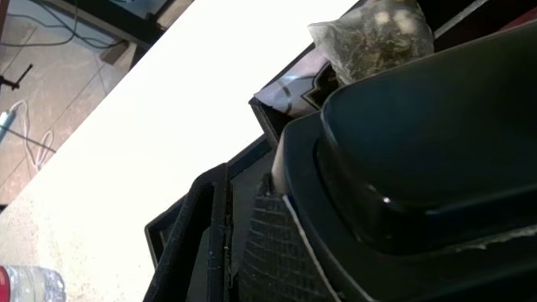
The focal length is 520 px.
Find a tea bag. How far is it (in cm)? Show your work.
Location: (371, 37)
Edges: (327, 58), (424, 16)
Size in the image = sqrt((424 - 327)**2 + (58 - 16)**2) = 106 px
Actual size ~ 4.8 cm
Depth = focal length * actual size / size in the image = 520 * 4.8 / 106 = 23.5 cm
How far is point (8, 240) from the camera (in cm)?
67.1
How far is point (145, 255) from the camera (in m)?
0.49
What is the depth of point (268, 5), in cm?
44.2
